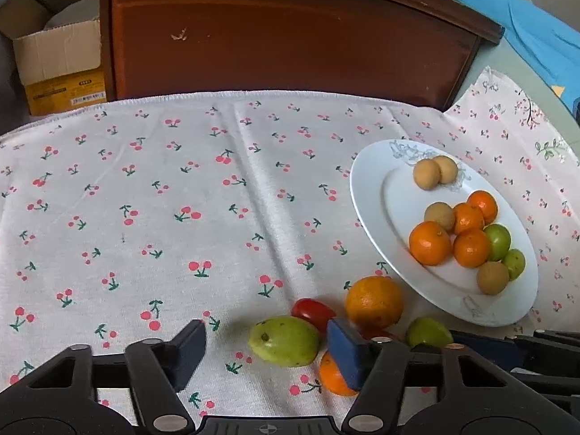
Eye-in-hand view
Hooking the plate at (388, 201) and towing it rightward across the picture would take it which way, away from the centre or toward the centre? away from the centre
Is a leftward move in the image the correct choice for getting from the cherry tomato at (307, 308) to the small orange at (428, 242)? no
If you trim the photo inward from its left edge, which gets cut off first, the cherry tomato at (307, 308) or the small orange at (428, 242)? the cherry tomato
